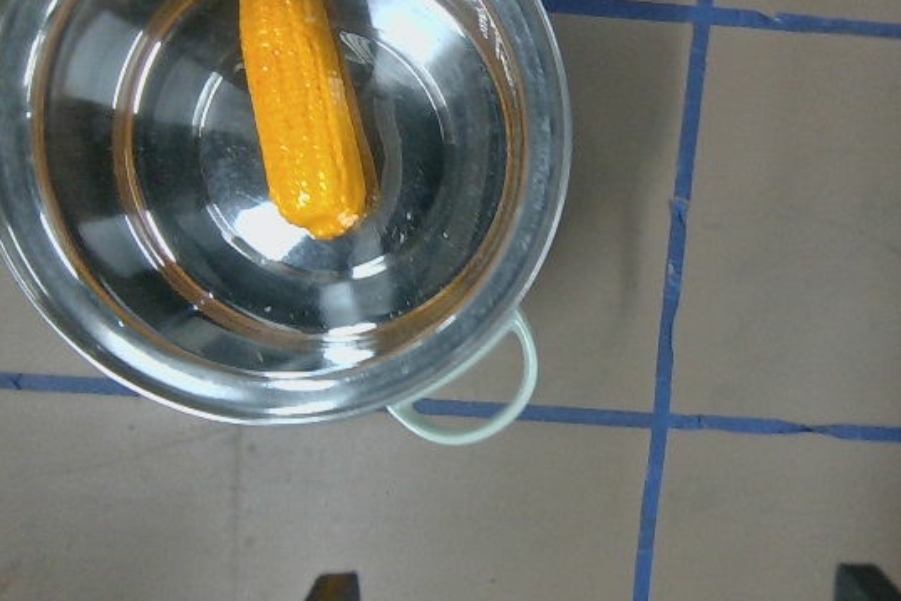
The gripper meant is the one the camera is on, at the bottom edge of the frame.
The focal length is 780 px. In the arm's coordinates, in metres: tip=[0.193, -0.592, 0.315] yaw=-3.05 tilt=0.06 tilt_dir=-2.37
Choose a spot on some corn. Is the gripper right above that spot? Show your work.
Corn: at (317, 154)
Spot straight below the gripper: (537, 371)
Offset right in the image ≈ -0.100 m
Offset up in the image ≈ 0.117 m
Image right, in the arm's axes = (cos(yaw), sin(yaw)) = (cos(-3.05), sin(-3.05)) = (-0.996, -0.091)
Image up, in the arm's axes = (-sin(yaw), cos(yaw)) = (0.091, -0.996)
Move = offset right * image right + offset up * image up = -0.100 * (-0.996, -0.091) + 0.117 * (0.091, -0.996) = (0.110, -0.107) m
New position = tip + move = (0.193, -0.592) + (0.110, -0.107) = (0.303, -0.699) m
Distance to move = sqrt(0.110^2 + (-0.107)^2) = 0.153 m
Lined up (within 0.02 m)? 0.153 >= 0.02, so no
